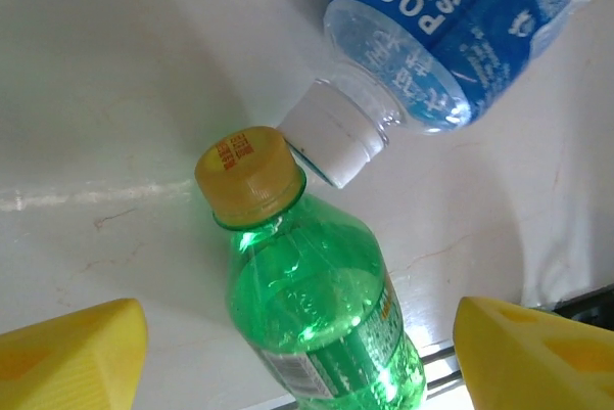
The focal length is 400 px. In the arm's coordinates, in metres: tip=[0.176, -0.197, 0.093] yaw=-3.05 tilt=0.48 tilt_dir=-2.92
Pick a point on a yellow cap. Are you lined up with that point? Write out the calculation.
Yellow cap: pixel (249, 179)
Going straight down, the gripper lands at: (242, 242)
Error right in the picture ≈ 0.001 m
Error up in the picture ≈ 0.023 m
Picture right, in the arm's axes = (cos(yaw), sin(yaw)) = (cos(-3.05), sin(-3.05)) = (-0.996, -0.091)
Picture up, in the arm's axes = (-sin(yaw), cos(yaw)) = (0.091, -0.996)
Move = error right × picture right + error up × picture up = 0.001 × (-0.996, -0.091) + 0.023 × (0.091, -0.996) = (0.001, -0.023) m
Target = tip + move = (0.176, -0.197) + (0.001, -0.023) = (0.177, -0.220) m
Distance to move = √(0.001² + (-0.023)²) = 0.023 m
Lined up (within 0.02 m)? 0.023 ≥ 0.02, so no
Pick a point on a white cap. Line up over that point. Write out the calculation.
White cap: pixel (327, 129)
Going straight down, the gripper lands at: (242, 242)
Error right in the picture ≈ 0.027 m
Error up in the picture ≈ 0.034 m
Picture right, in the arm's axes = (cos(yaw), sin(yaw)) = (cos(-3.05), sin(-3.05)) = (-0.996, -0.091)
Picture up, in the arm's axes = (-sin(yaw), cos(yaw)) = (0.091, -0.996)
Move = error right × picture right + error up × picture up = 0.027 × (-0.996, -0.091) + 0.034 × (0.091, -0.996) = (-0.024, -0.036) m
Target = tip + move = (0.176, -0.197) + (-0.024, -0.036) = (0.152, -0.233) m
Distance to move = √((-0.024)² + (-0.036)²) = 0.043 m
Lined up before moving (within 0.02 m)? 0.043 ≥ 0.02, so no
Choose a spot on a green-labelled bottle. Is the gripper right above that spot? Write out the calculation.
Green-labelled bottle: pixel (314, 305)
Going straight down, the gripper lands at: (242, 242)
Error right in the picture ≈ 0.016 m
Error up in the picture ≈ -0.020 m
Picture right, in the arm's axes = (cos(yaw), sin(yaw)) = (cos(-3.05), sin(-3.05)) = (-0.996, -0.091)
Picture up, in the arm's axes = (-sin(yaw), cos(yaw)) = (0.091, -0.996)
Move = error right × picture right + error up × picture up = 0.016 × (-0.996, -0.091) + (-0.020) × (0.091, -0.996) = (-0.018, 0.018) m
Target = tip + move = (0.176, -0.197) + (-0.018, 0.018) = (0.158, -0.179) m
Distance to move = √((-0.018)² + 0.018²) = 0.025 m
Lined up (within 0.02 m)? 0.025 ≥ 0.02, so no
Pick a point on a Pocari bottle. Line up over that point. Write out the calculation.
Pocari bottle: pixel (452, 6)
Going straight down, the gripper lands at: (242, 242)
Error right in the picture ≈ 0.054 m
Error up in the picture ≈ 0.066 m
Picture right, in the arm's axes = (cos(yaw), sin(yaw)) = (cos(-3.05), sin(-3.05)) = (-0.996, -0.091)
Picture up, in the arm's axes = (-sin(yaw), cos(yaw)) = (0.091, -0.996)
Move = error right × picture right + error up × picture up = 0.054 × (-0.996, -0.091) + 0.066 × (0.091, -0.996) = (-0.048, -0.071) m
Target = tip + move = (0.176, -0.197) + (-0.048, -0.071) = (0.128, -0.268) m
Distance to move = √((-0.048)² + (-0.071)²) = 0.086 m
Lined up before moving (within 0.02 m)? 0.086 ≥ 0.02, so no
